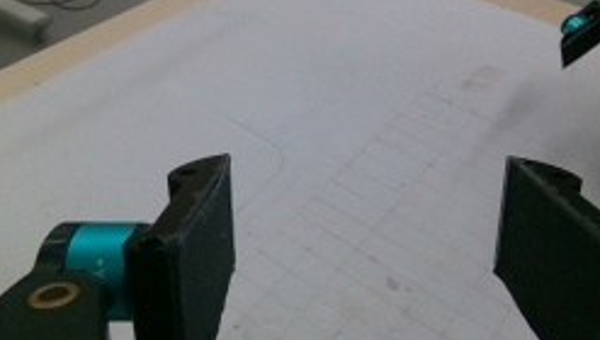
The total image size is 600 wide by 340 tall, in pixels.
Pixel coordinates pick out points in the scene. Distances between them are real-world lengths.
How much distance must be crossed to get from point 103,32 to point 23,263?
294 millimetres

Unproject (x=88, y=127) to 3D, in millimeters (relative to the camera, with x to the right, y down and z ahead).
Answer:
(-163, -33, 412)

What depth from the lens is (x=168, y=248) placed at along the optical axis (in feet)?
0.238

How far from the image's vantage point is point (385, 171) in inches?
15.17

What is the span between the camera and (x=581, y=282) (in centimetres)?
7.5

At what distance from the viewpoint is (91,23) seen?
1757 millimetres

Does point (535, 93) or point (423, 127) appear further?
point (535, 93)

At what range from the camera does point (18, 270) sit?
319mm

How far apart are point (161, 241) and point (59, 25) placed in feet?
6.238

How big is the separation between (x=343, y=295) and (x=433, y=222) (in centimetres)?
8.5

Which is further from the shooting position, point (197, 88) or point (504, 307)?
point (197, 88)

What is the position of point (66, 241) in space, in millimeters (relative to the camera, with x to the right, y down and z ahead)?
(-36, 11, 82)

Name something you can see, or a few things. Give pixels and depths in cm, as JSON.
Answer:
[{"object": "mat", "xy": [542, 120], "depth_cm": 43.1}]

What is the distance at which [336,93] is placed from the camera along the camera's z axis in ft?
1.479

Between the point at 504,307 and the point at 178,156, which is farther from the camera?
the point at 178,156

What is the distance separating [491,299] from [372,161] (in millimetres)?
132

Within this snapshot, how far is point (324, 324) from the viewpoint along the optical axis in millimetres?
298

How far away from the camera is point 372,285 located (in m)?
0.316
